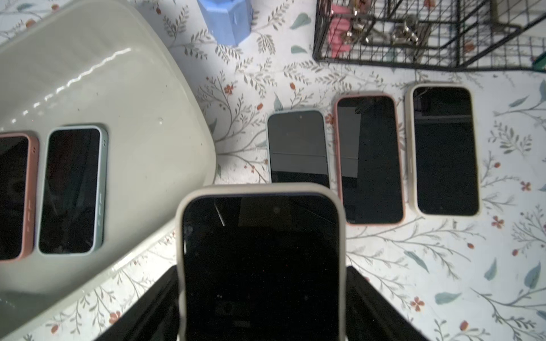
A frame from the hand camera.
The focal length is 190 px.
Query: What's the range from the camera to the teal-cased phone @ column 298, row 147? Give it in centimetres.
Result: 24.4 cm.
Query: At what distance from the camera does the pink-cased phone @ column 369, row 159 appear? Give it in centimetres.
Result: 23.9 cm.
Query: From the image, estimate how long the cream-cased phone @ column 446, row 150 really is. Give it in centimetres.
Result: 15.5 cm.
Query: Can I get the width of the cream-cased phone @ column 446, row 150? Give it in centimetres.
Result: 8.3 cm.
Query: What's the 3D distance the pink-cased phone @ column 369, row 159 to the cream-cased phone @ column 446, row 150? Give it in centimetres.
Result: 9.5 cm.
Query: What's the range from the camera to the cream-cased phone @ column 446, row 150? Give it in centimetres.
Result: 23.7 cm.
